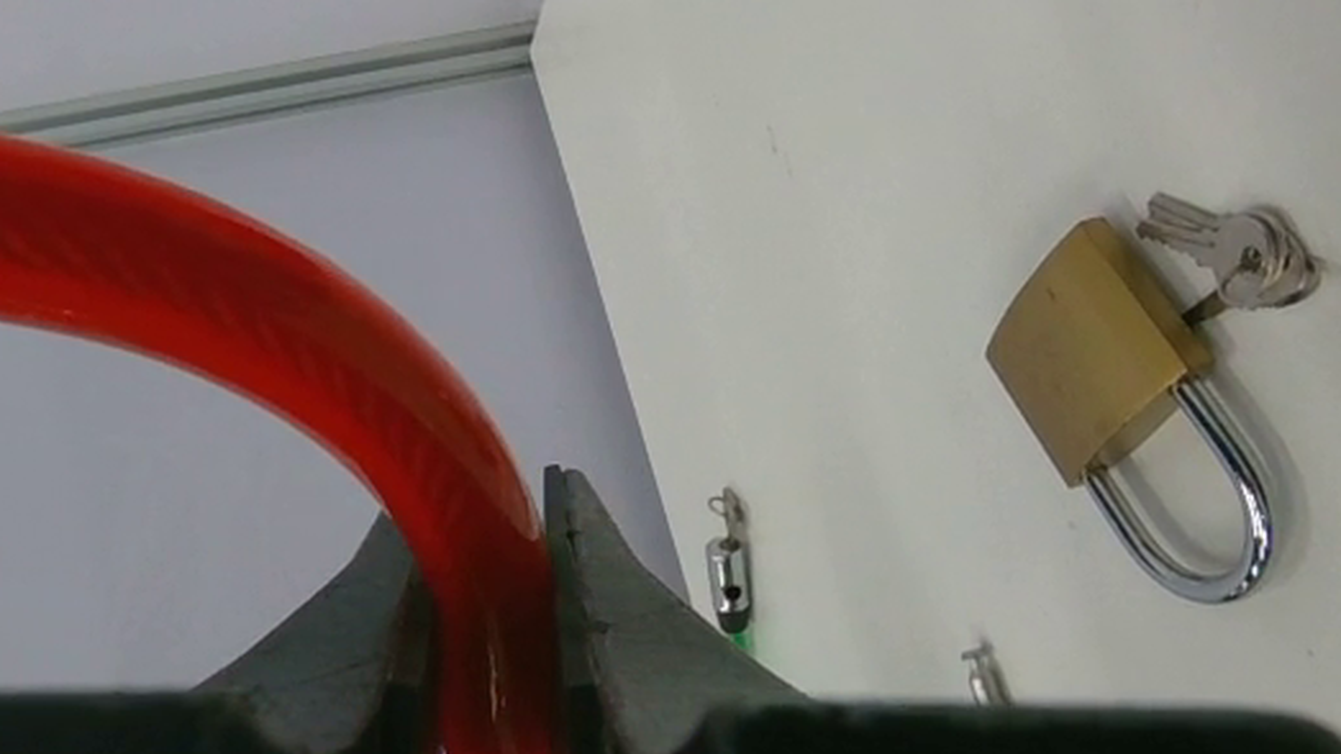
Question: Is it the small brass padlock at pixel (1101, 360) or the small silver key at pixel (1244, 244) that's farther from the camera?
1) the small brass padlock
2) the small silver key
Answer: 1

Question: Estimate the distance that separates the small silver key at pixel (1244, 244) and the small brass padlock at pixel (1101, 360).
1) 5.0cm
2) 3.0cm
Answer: 1

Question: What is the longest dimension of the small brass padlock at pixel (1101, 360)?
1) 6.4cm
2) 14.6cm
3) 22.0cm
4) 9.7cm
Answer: 4

